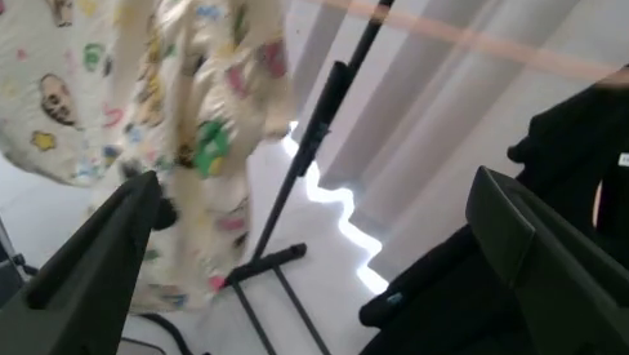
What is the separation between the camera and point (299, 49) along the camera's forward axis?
1.472 m

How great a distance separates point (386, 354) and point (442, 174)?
0.598 meters

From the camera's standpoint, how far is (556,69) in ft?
2.908

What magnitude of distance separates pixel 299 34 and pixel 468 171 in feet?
2.465

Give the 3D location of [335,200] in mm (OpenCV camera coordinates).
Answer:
(76, 83, 1500)

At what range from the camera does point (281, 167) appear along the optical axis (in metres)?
1.527

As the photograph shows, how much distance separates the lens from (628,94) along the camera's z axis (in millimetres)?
474

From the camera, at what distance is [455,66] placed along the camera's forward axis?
3.568ft

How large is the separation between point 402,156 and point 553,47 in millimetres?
477

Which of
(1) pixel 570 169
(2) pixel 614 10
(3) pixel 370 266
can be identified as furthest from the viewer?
(3) pixel 370 266

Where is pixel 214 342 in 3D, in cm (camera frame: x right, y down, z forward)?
(-26.7, 44.3, 108.8)

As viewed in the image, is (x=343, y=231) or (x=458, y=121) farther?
(x=343, y=231)

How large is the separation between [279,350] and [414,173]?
63.8 cm

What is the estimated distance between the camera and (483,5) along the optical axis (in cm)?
102.2

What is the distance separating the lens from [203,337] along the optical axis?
1.084m

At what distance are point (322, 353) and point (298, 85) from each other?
35.22 inches

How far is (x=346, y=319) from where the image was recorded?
1.242 meters

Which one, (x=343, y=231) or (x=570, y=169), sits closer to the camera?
(x=570, y=169)

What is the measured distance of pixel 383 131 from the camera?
1.329 m

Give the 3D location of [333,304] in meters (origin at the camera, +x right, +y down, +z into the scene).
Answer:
(0.057, 0.384, 1.263)

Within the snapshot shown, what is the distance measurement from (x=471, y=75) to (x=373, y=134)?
0.369 metres

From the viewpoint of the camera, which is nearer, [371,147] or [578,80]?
[578,80]

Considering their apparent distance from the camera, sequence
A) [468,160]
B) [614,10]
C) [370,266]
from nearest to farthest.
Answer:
[614,10] < [468,160] < [370,266]
